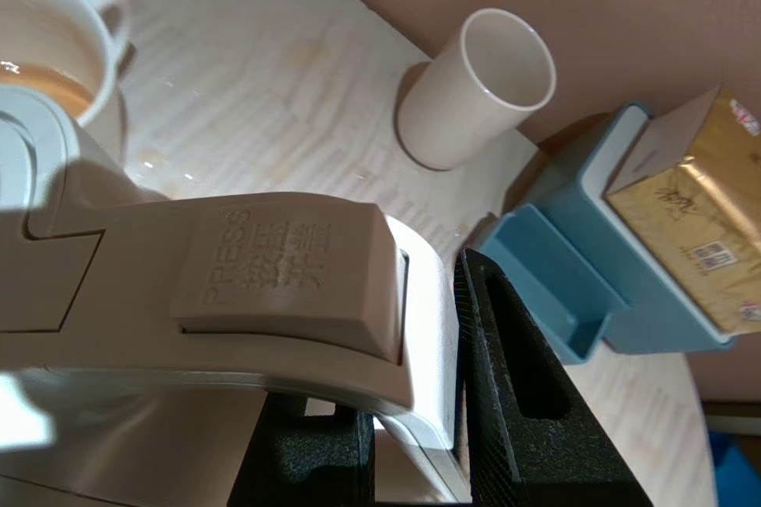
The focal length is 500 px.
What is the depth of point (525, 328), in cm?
9.2
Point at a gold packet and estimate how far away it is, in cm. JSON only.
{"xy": [725, 210], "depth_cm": 28.9}
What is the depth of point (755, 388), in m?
0.640
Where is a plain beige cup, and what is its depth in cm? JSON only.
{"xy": [476, 86], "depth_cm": 29.9}
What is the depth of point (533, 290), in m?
0.400
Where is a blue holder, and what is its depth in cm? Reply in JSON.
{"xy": [569, 288], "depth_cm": 38.8}
